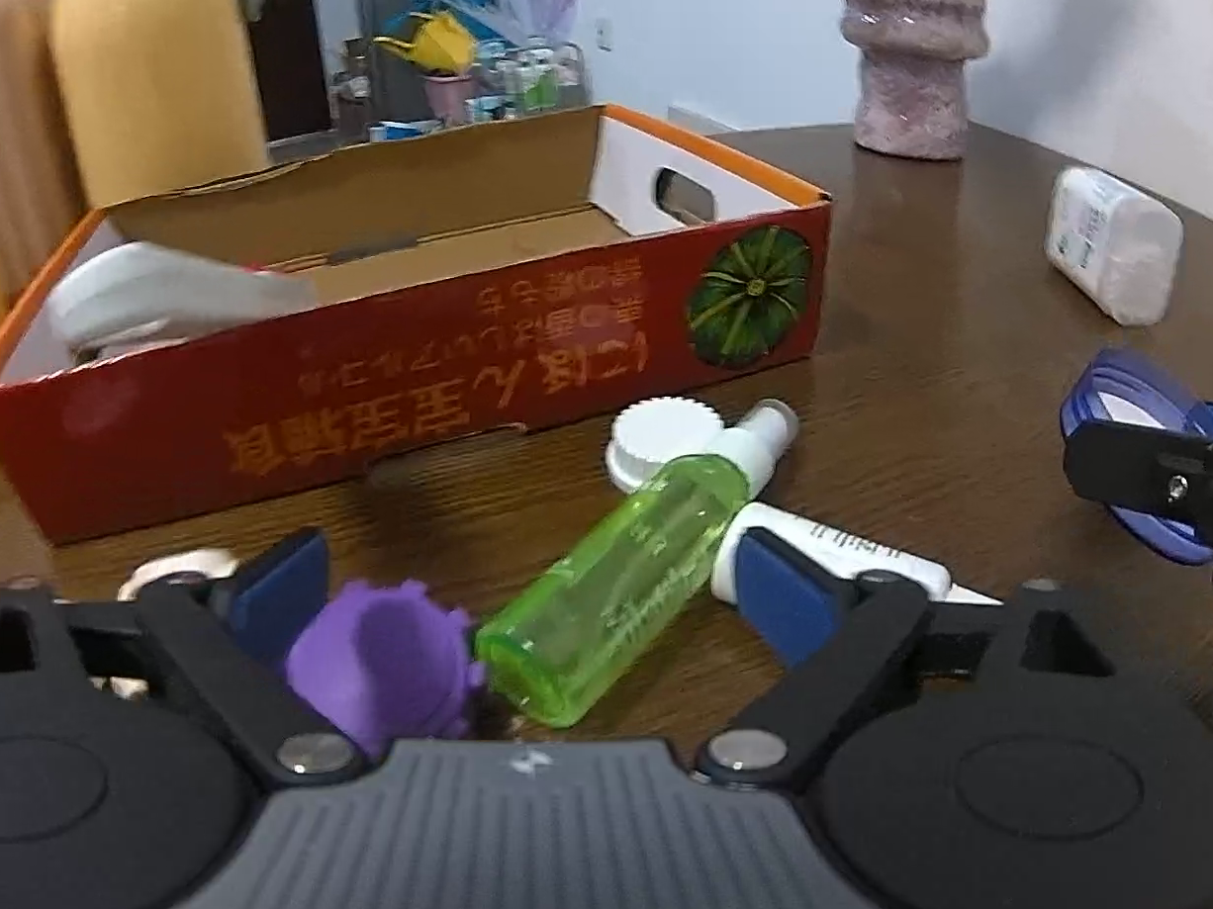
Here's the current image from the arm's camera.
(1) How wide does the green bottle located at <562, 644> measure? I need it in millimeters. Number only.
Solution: 30
